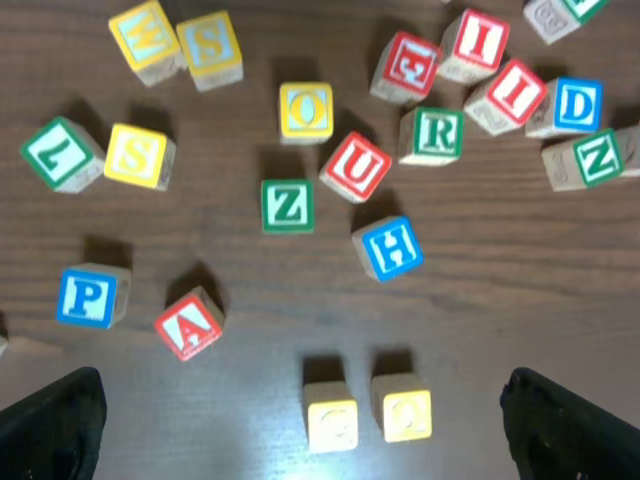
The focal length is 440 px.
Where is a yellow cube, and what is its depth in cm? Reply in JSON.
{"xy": [304, 98], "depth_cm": 24.6}
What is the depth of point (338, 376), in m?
0.290
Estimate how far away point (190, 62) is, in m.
0.240
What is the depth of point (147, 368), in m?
0.277
